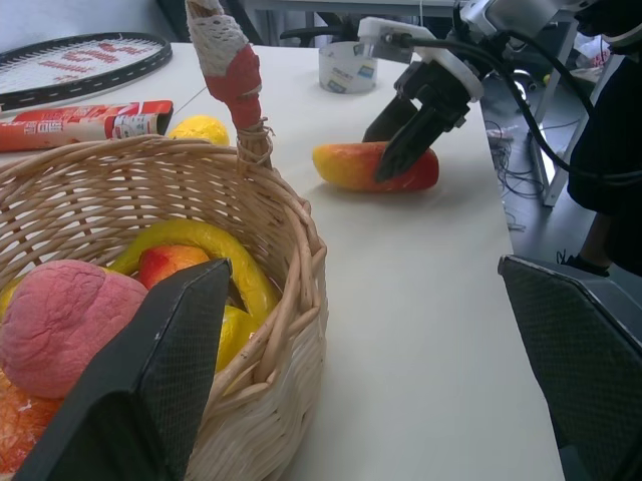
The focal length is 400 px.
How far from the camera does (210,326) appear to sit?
0.087 meters

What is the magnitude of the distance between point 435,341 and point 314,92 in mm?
415

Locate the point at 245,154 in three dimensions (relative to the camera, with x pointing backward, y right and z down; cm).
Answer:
(-19.0, -3.6, -4.2)

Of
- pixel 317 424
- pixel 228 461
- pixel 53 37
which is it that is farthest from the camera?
pixel 53 37

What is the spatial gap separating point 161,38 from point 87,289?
70.3cm

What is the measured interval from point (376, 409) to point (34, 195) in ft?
0.739

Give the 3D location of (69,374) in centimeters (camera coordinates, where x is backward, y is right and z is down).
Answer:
(-15.0, -9.6, 5.1)

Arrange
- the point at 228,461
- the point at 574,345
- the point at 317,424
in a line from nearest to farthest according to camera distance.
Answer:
1. the point at 574,345
2. the point at 228,461
3. the point at 317,424

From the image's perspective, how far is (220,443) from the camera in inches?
4.91

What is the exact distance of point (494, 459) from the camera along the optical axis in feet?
0.652

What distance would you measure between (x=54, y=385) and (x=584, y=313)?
0.175 m

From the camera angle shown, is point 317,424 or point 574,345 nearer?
point 574,345

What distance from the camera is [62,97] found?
52.9 centimetres

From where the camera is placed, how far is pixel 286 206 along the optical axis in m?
0.183

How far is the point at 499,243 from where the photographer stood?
1.059ft

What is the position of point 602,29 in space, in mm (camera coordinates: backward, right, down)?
(-310, 223, -168)

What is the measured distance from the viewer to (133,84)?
591 millimetres

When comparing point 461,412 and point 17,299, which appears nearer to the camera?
point 17,299

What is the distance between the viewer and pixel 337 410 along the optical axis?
215mm

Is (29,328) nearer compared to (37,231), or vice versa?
(29,328)

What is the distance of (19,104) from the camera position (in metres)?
0.505

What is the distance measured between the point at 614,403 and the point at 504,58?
0.984ft

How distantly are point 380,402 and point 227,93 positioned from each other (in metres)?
0.177
